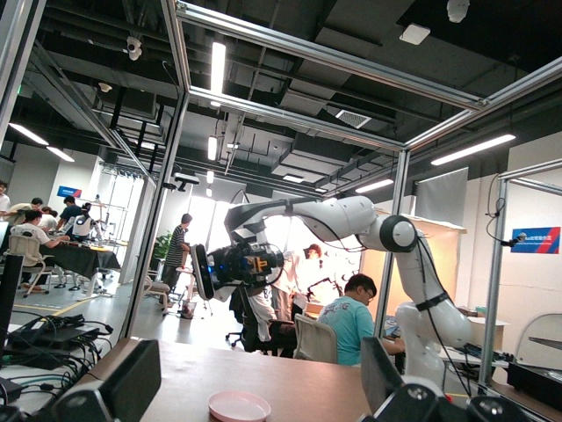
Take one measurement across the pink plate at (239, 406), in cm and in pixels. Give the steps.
True span ≈ 18.4 cm
Edge pixels: (208, 406), (270, 406)
Span in the image = 270 - 208 = 62 px
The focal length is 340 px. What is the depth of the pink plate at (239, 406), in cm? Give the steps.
Depth = focal length × true span / span in the image = 340 × 18.4 / 62 = 100.9 cm
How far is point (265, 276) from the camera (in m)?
0.71
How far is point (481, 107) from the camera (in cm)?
134.2
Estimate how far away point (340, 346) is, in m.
2.30
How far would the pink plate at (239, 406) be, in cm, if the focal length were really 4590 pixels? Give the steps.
Depth = focal length × true span / span in the image = 4590 × 18.4 / 62 = 1362.2 cm
